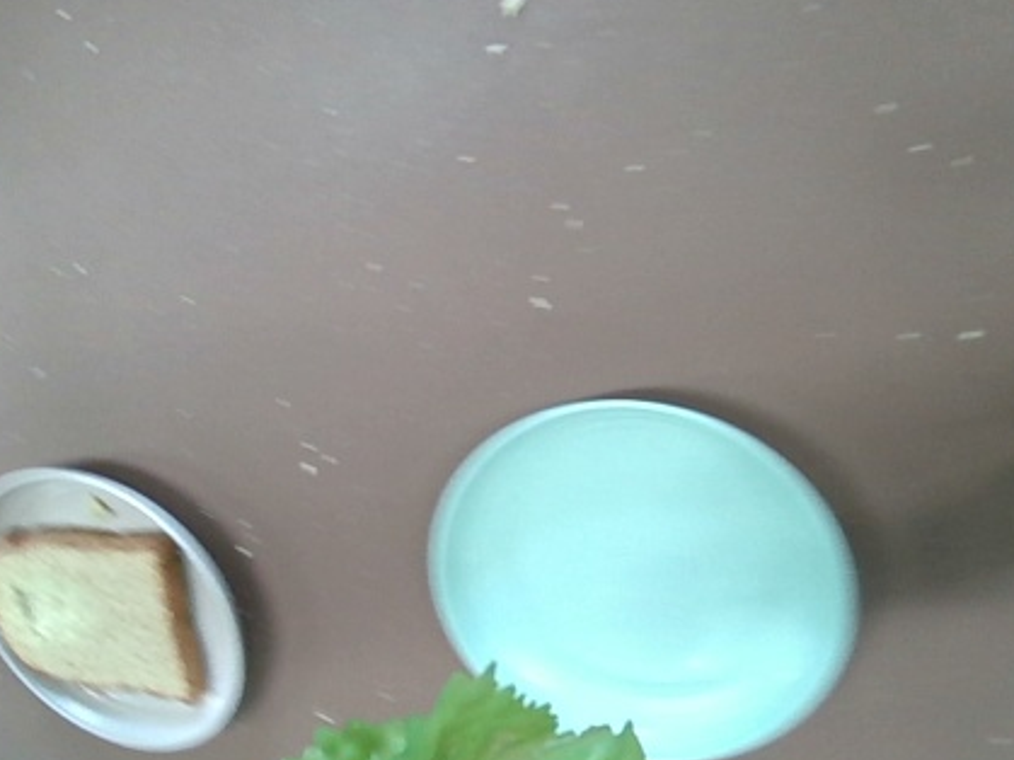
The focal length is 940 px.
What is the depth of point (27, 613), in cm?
60.0
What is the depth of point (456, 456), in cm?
47.7
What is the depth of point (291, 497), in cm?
52.3
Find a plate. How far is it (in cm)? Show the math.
Pixel: (637, 560)
Opposite edges: (443, 496), (847, 653)
Apparent size = √((847 - 443)² + (653 - 496)²) = 433 px
Actual size ≈ 20.1 cm
Depth = focal length × actual size / apparent size = 940 × 20.1 / 433 = 43.6 cm
